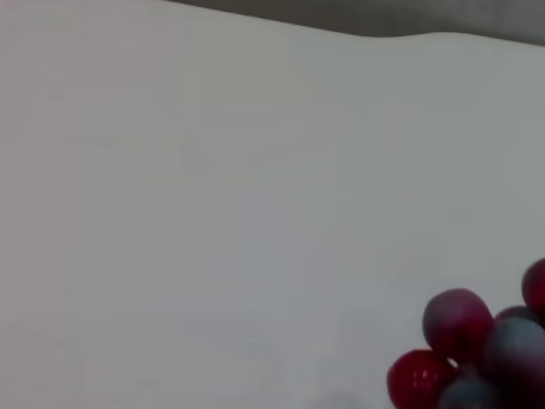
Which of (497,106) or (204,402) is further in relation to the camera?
(497,106)

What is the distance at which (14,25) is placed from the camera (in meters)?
0.446

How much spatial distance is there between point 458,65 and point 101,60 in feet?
0.594

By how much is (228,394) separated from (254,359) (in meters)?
0.016

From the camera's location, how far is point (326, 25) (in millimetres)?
484

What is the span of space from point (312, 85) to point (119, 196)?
11.9 centimetres

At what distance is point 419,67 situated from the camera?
0.429 meters

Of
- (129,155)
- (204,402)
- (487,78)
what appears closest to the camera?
(204,402)

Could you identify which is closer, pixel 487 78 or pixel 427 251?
pixel 427 251

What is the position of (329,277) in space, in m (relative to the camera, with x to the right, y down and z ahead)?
(0.021, 0.027, 0.312)

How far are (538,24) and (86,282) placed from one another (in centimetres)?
27.8

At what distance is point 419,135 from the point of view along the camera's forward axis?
1.256 ft

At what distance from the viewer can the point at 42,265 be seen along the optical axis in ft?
1.029

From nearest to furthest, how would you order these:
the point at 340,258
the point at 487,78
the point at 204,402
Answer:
the point at 204,402 < the point at 340,258 < the point at 487,78

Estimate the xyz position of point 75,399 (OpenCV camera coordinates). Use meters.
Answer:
(-0.060, 0.060, 0.269)

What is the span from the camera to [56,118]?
38.4 cm

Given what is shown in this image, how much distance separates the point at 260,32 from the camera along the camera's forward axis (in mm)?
450

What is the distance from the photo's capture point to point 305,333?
0.291 m

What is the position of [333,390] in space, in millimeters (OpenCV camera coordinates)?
(20, 60, 273)

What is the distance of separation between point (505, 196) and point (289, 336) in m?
0.122

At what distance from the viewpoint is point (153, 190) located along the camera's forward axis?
0.347m

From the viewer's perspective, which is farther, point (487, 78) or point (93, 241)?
point (487, 78)

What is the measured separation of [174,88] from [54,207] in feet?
0.318
